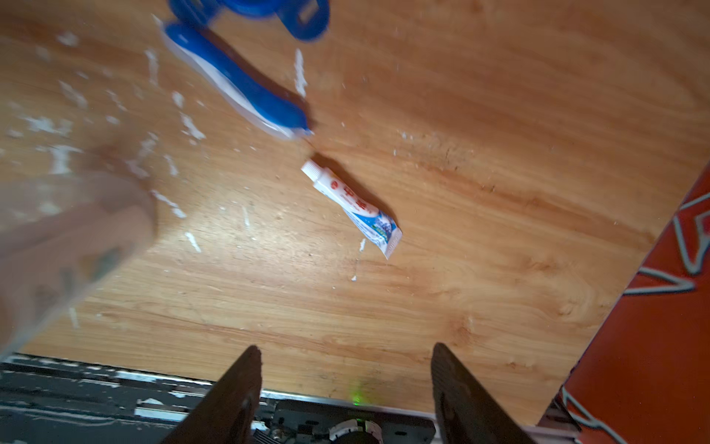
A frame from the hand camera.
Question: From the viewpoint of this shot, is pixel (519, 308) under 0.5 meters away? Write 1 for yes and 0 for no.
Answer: 1

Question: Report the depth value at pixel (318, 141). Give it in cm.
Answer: 20.1 centimeters

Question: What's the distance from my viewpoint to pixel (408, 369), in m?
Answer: 0.279 meters

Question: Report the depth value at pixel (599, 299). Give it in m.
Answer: 0.272 meters

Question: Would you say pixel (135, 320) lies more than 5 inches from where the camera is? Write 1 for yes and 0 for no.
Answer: 1

